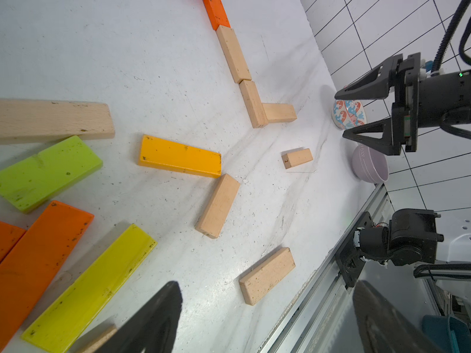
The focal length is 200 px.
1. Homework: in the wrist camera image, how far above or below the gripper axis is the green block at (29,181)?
up: 0.7 inches
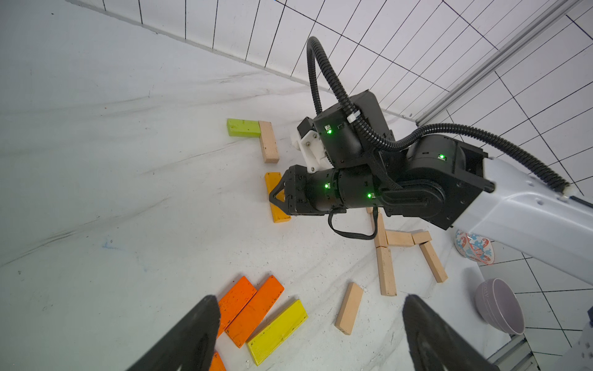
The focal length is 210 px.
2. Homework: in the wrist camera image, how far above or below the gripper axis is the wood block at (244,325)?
down: 7.6 inches
